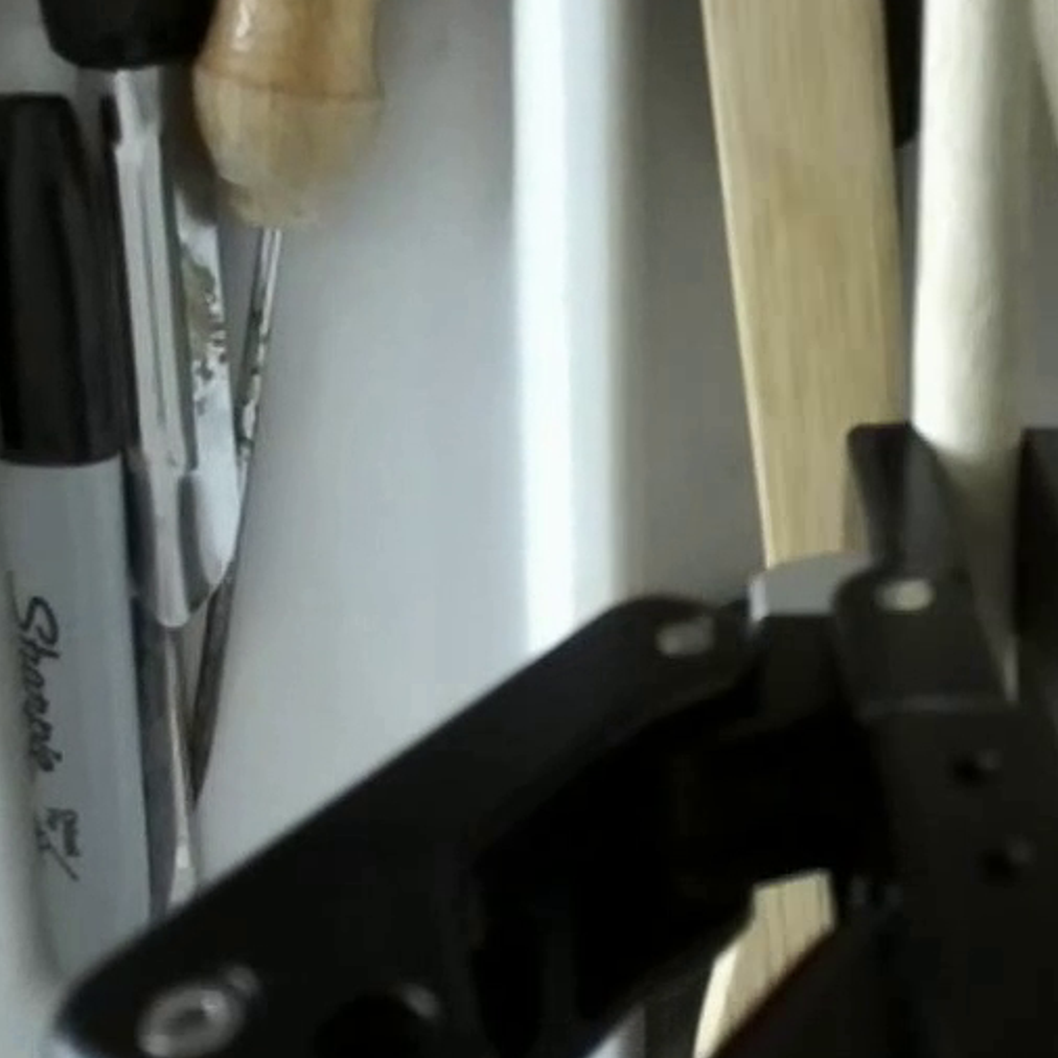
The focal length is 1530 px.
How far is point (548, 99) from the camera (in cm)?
19.6
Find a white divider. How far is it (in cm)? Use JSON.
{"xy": [569, 139], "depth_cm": 19.4}
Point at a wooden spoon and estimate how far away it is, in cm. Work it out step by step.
Position in the image: (979, 34)
Edge pixels: (919, 130), (1027, 132)
Size in pixels = sqrt((1027 - 919)**2 + (132 - 130)**2) = 108 px
Real size ~ 1.2 cm
Depth = focal length * real size / size in pixels = 1530 * 1.2 / 108 = 17.0 cm
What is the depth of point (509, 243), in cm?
23.8
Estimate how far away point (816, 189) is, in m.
0.191
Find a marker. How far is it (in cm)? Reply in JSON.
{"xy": [63, 661], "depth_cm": 22.6}
